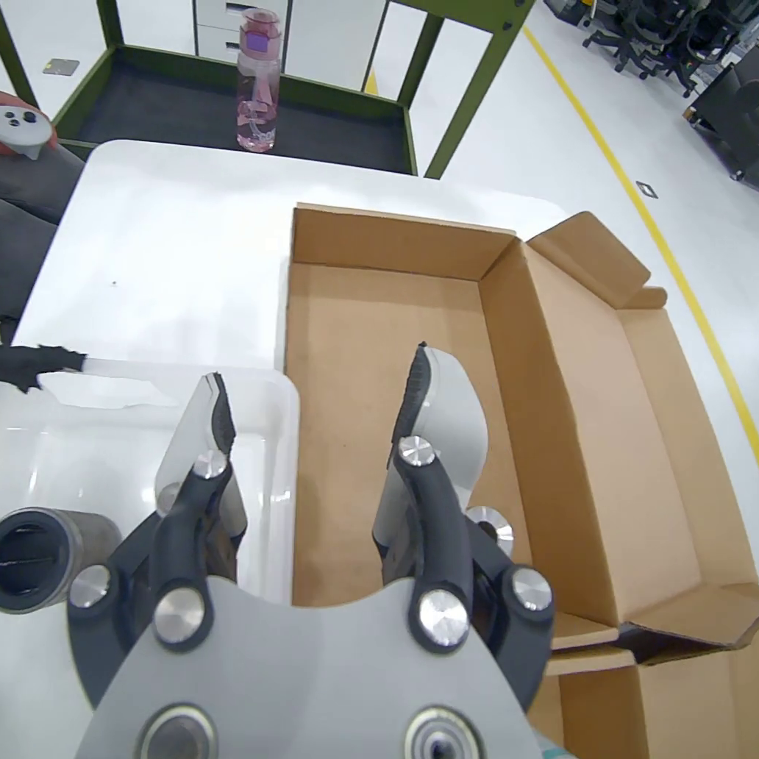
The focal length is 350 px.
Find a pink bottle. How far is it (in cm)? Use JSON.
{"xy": [255, 87], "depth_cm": 59.7}
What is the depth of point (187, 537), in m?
0.070
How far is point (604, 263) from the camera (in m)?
0.353
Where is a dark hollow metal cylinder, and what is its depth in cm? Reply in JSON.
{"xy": [26, 560], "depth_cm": 17.6}
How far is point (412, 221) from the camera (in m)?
0.310
